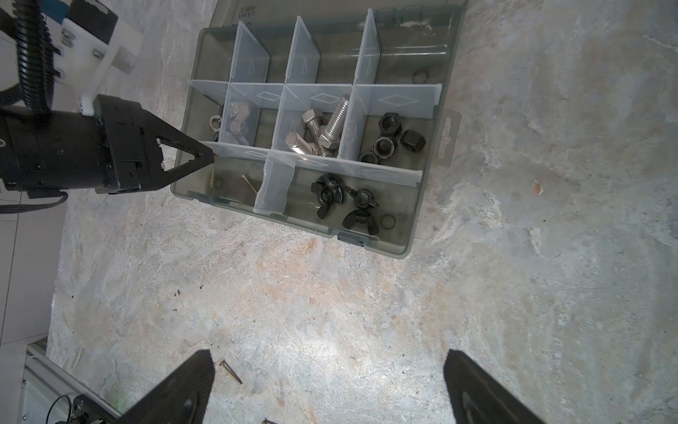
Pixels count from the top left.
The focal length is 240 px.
A straight line from the point at (391, 142) to the brass screw at pixel (212, 179) would be 26 centimetres long.
A straight line from the table at pixel (366, 312) to the point at (189, 215) would be 29 centimetres long.
A straight line from the point at (165, 139) to the case at pixel (410, 235) would be 25 centimetres long.
A straight line from the point at (167, 270) to the point at (291, 333) would be 23 centimetres long.
A straight line from the point at (402, 289) to the point at (535, 348) would be 12 centimetres long.
